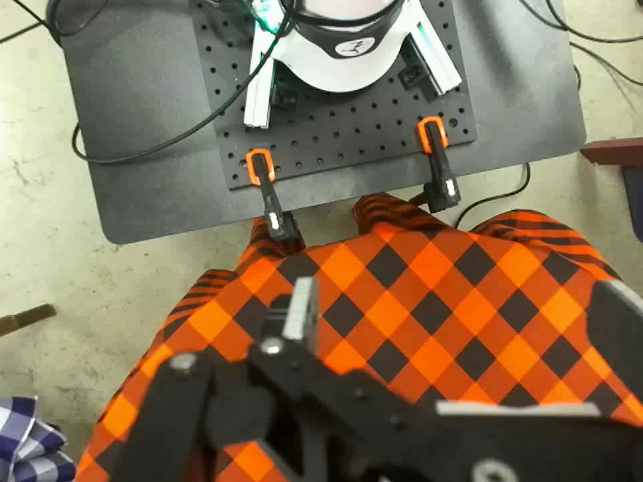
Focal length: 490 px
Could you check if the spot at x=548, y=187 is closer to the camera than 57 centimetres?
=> no
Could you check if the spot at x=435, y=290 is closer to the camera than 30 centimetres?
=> no
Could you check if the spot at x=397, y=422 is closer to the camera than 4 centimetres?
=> no
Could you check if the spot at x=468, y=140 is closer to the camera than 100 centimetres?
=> yes
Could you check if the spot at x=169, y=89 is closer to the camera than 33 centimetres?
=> no
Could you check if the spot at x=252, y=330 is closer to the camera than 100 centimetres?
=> yes
